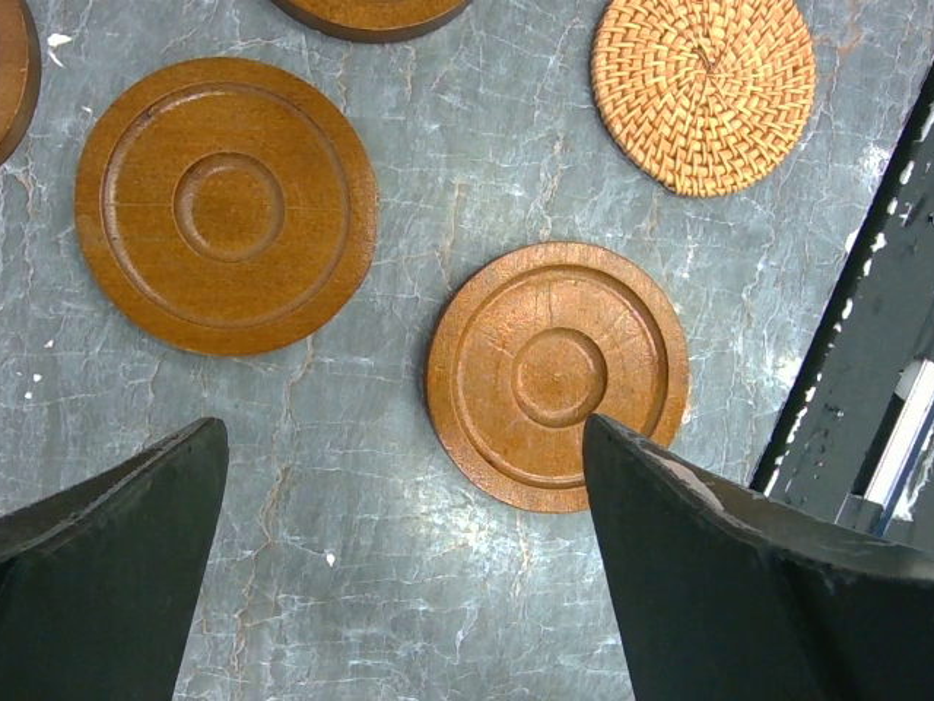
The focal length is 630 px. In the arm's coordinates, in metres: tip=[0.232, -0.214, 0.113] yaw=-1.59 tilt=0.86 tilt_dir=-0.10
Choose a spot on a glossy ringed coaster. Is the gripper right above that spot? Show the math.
Glossy ringed coaster: at (556, 349)
Spot straight below the gripper: (379, 391)
Gap right in the image ≈ 0.073 m
Gap up in the image ≈ 0.017 m
Image right, in the arm's axes = (cos(yaw), sin(yaw)) = (cos(-1.59), sin(-1.59)) = (-0.019, -1.000)
Image up, in the arm's axes = (-sin(yaw), cos(yaw)) = (1.000, -0.019)
Move = gap right * image right + gap up * image up = 0.073 * (-0.019, -1.000) + 0.017 * (1.000, -0.019) = (0.016, -0.073) m
New position = tip + move = (0.232, -0.214) + (0.016, -0.073) = (0.248, -0.287) m
Length of the move = sqrt(0.016^2 + (-0.073)^2) = 0.075 m
Lined up (within 0.02 m)? 0.075 >= 0.02, so no
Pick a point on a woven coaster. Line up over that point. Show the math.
Woven coaster: at (702, 62)
Spot straight below the gripper: (379, 391)
Gap right in the image ≈ 0.133 m
Gap up in the image ≈ 0.136 m
Image right, in the arm's axes = (cos(yaw), sin(yaw)) = (cos(-1.59), sin(-1.59)) = (-0.019, -1.000)
Image up, in the arm's axes = (-sin(yaw), cos(yaw)) = (1.000, -0.019)
Move = gap right * image right + gap up * image up = 0.133 * (-0.019, -1.000) + 0.136 * (1.000, -0.019) = (0.133, -0.136) m
New position = tip + move = (0.232, -0.214) + (0.133, -0.136) = (0.365, -0.350) m
Length of the move = sqrt(0.133^2 + (-0.136)^2) = 0.190 m
Lined up before moving (within 0.02 m)? 0.190 >= 0.02, so no
